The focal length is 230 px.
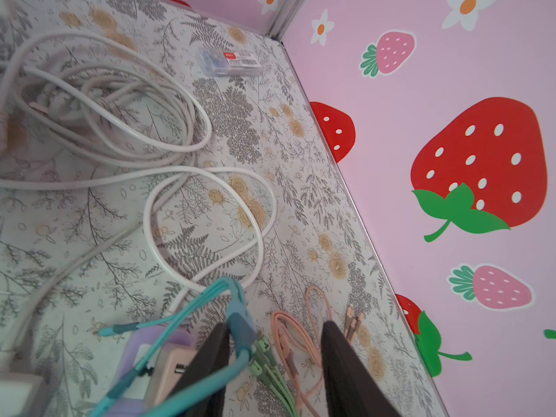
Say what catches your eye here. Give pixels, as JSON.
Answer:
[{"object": "teal cable", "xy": [234, 317]}]

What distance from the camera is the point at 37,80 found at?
0.230m

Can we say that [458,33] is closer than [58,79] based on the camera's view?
No

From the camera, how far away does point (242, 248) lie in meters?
0.303

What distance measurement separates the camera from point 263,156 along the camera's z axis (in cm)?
39.2

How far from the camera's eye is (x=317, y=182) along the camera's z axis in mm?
448

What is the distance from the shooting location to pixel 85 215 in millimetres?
226

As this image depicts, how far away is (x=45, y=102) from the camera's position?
22.8 cm

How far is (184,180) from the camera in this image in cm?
28.5

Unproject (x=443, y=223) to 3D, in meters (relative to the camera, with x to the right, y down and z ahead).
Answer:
(0.286, 0.025, 0.410)

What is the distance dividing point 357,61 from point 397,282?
427 mm

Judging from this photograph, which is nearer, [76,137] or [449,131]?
[76,137]

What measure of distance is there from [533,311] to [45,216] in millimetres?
612

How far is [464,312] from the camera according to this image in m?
0.407

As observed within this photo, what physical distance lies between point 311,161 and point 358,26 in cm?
26.6

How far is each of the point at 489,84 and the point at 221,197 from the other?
0.415 metres

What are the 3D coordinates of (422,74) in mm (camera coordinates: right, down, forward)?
(245, -213, 396)

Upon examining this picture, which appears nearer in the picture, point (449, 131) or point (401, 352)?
point (449, 131)
